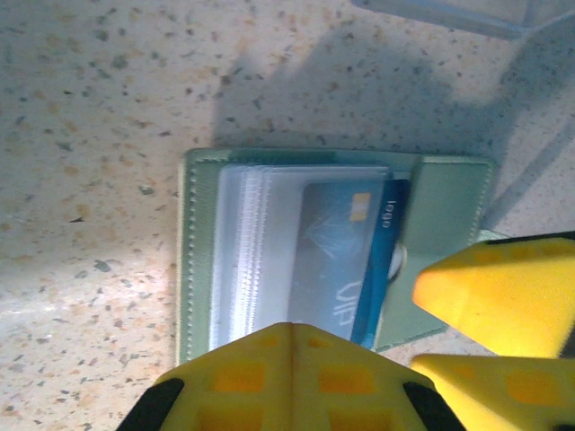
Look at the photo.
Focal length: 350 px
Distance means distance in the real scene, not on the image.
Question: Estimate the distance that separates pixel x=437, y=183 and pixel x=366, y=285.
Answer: 0.058 m

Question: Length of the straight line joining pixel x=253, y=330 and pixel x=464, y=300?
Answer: 0.084 m

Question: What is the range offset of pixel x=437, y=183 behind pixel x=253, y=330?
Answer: 0.035 m

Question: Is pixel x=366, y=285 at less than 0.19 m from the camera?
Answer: yep

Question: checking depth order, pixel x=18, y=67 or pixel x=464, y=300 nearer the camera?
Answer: pixel x=18, y=67

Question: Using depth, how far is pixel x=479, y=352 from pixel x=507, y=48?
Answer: 0.215 m

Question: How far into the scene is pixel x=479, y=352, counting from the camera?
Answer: 0.267 m

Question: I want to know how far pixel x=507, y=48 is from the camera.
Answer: 0.167 m

